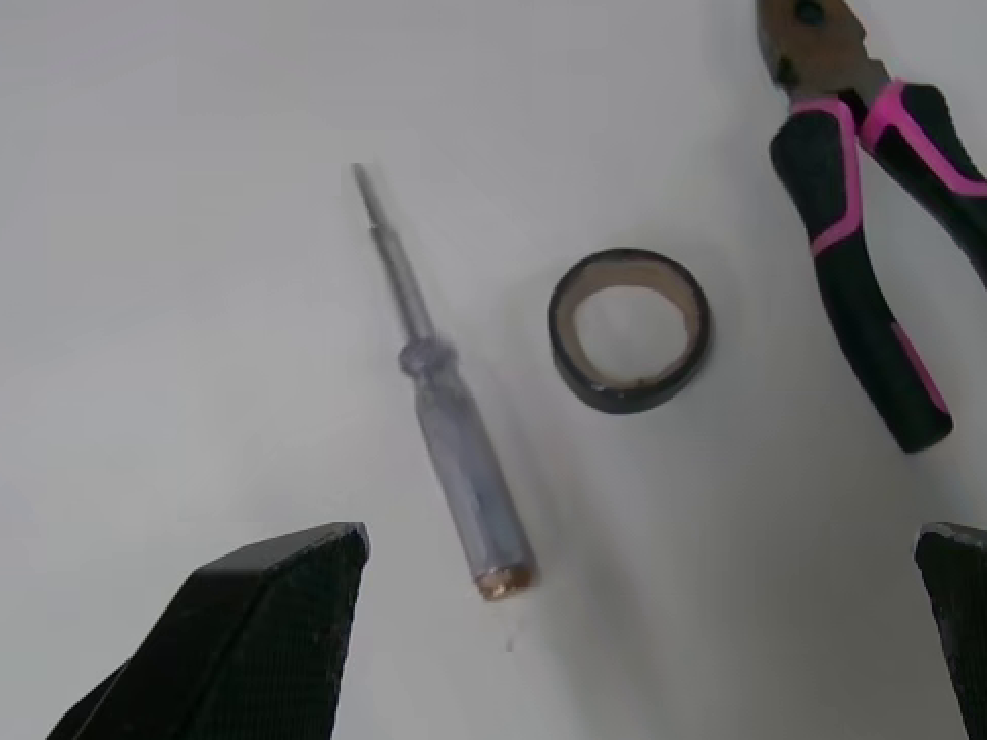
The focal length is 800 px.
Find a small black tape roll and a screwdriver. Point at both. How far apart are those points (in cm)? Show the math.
Small black tape roll: pixel (620, 266), depth ≈ 21.1 cm
Screwdriver: pixel (461, 453), depth ≈ 19.7 cm
Gap in the image plane ≈ 6.4 cm
Depth gap = 21.1 - 19.7 = 1.4 cm
Total distance = √(gap in the image plane² + depth gap²) = √(6.4² + 1.4²) = 6.6 cm
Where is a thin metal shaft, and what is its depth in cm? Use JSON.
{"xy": [417, 325], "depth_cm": 20.9}
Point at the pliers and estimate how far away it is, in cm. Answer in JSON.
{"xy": [847, 107], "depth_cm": 21.8}
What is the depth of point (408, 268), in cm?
21.4
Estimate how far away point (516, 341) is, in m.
0.209
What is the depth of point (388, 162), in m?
0.224
